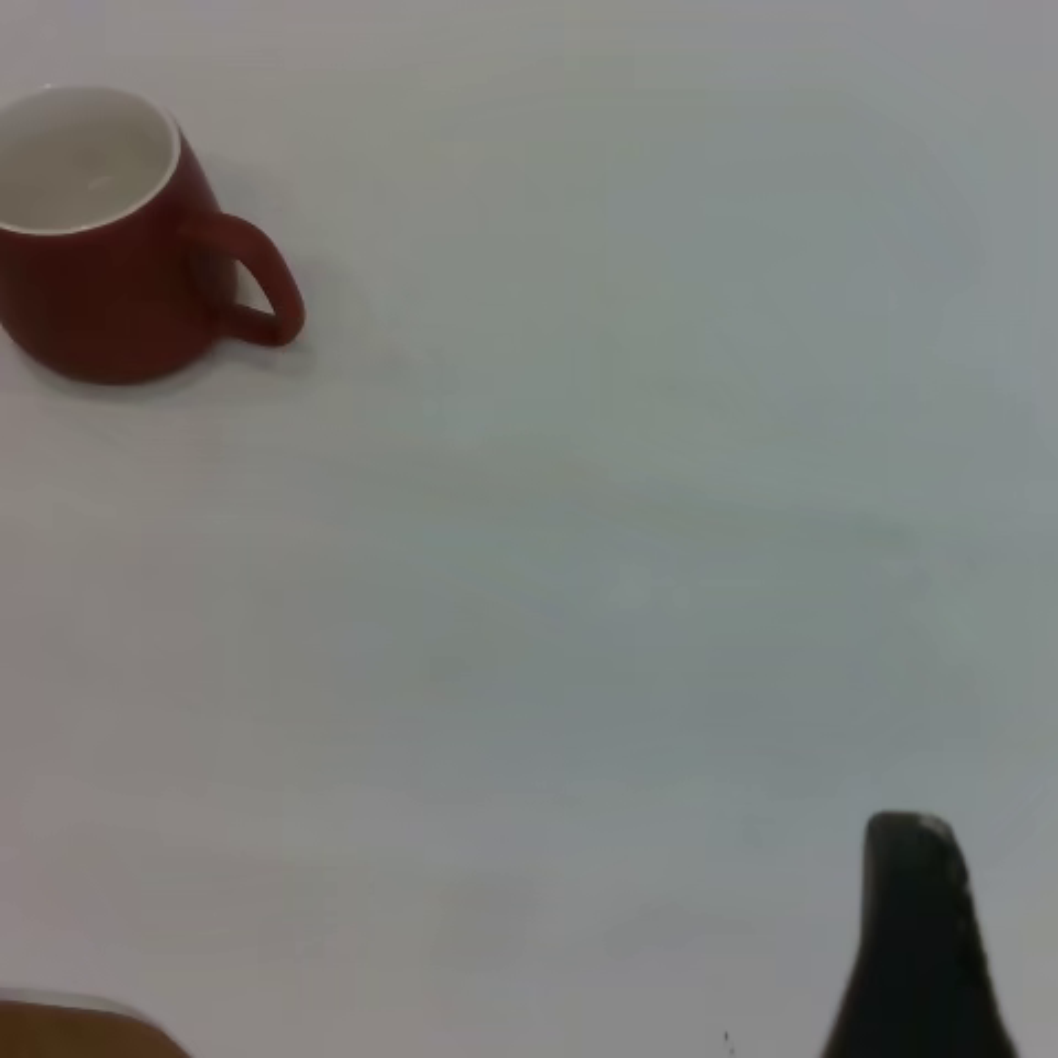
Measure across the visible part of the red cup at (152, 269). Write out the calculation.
Physical size ≈ 10.6 cm
Edges: (152, 104), (152, 378)
Size in pixels = 378 - 104 = 274 px
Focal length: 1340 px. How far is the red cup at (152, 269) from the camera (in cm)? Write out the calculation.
Depth = focal length × physical size / size in pixels = 1340 × 10.6 / 274 = 51.8 cm
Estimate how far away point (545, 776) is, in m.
0.484
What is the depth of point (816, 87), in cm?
67.8
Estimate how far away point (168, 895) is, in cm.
45.3
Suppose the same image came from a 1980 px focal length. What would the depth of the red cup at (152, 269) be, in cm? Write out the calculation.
Depth = focal length × physical size / size in pixels = 1980 × 10.6 / 274 = 76.6 cm
